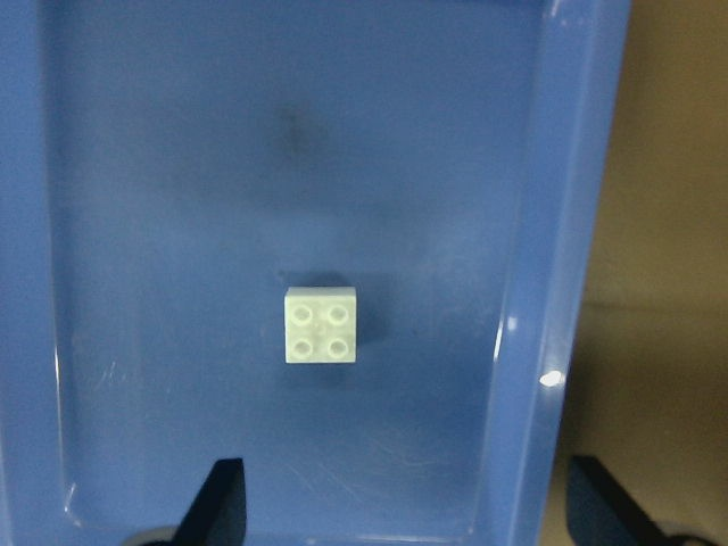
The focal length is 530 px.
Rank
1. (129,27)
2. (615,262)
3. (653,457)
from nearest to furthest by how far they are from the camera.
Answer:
(129,27)
(615,262)
(653,457)

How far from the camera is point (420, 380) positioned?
274 millimetres

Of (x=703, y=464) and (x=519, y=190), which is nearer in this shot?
(x=519, y=190)

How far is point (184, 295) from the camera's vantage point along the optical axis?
0.26 m

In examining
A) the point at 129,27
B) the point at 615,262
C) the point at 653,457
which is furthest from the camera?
the point at 653,457

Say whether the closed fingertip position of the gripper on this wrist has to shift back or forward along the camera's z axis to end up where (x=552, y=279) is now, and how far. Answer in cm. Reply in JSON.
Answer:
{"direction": "forward", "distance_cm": 7.3}

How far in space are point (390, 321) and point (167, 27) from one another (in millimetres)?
171

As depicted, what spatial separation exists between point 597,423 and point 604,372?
2.9cm

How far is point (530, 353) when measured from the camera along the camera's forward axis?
24.4 cm

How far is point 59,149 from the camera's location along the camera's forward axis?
0.25 metres

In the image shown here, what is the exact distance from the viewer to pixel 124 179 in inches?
9.87

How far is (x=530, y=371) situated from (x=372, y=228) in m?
0.10

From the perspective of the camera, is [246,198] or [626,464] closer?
[246,198]

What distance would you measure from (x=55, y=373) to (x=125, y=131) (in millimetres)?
127

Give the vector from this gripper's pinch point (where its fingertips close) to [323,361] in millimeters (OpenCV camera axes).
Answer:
(-33, -17, 89)

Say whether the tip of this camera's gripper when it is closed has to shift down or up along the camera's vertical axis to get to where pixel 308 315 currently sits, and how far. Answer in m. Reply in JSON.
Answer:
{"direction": "up", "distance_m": 0.039}

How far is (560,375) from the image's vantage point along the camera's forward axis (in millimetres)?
242

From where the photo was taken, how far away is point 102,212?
0.833 feet

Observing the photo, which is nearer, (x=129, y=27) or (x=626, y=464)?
(x=129, y=27)

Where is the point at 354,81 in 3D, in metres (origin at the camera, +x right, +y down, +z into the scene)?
(-0.006, -0.089, 0.242)

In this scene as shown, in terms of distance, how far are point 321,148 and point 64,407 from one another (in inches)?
7.41

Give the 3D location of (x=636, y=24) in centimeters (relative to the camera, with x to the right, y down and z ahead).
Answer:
(12.3, -11.4, 23.9)

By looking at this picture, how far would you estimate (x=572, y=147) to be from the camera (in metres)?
0.22

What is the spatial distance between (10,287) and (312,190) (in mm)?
144

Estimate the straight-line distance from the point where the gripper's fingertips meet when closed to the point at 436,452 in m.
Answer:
0.13

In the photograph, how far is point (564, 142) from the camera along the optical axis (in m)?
0.22

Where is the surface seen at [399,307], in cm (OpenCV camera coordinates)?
(1.7, 1.6, 26.6)
